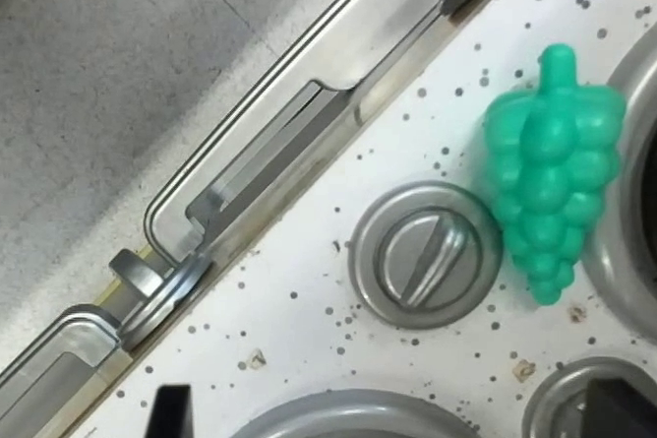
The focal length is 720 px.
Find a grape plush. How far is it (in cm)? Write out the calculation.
Position in the image: (547, 172)
Opposite edges: (485, 146), (603, 195)
Size in pixels = sqrt((603 - 485)**2 + (195 - 146)**2) = 128 px
Actual size ~ 3.8 cm
Distance from the camera = focal length * actual size / size in pixels = 720 * 3.8 / 128 = 21.4 cm
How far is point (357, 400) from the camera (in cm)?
26.9
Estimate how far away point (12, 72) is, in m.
0.777
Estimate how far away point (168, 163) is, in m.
0.809
